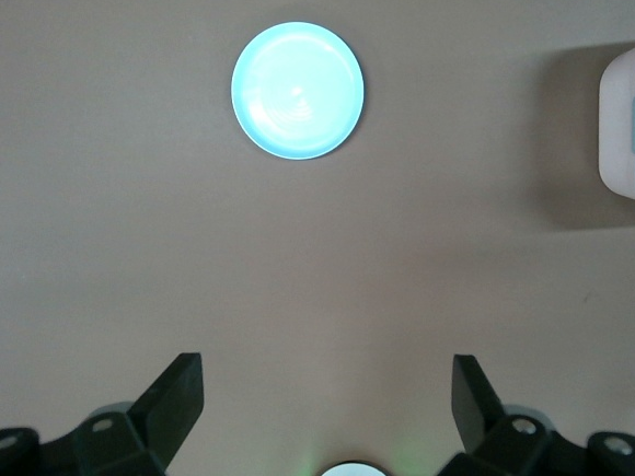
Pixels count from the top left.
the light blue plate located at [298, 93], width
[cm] The real-world width of the light blue plate located at [298, 93] is close to 18.4cm.
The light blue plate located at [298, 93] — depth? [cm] The camera's distance to the light blue plate located at [298, 93] comes out to 60.0cm.
